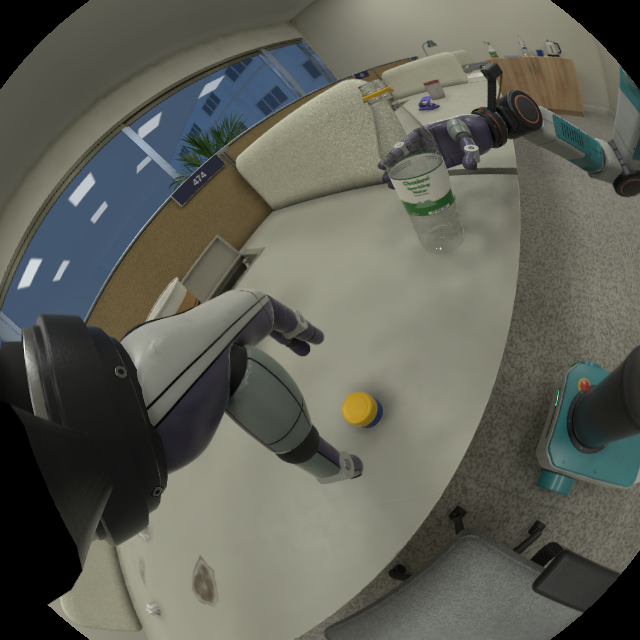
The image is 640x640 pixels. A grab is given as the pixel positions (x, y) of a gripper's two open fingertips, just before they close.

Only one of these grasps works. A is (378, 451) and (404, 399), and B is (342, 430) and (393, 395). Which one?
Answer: B

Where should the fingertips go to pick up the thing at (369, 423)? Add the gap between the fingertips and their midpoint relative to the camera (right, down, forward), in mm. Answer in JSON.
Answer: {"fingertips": [[352, 435], [378, 388]], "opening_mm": 52, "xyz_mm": [43, 88, 212]}

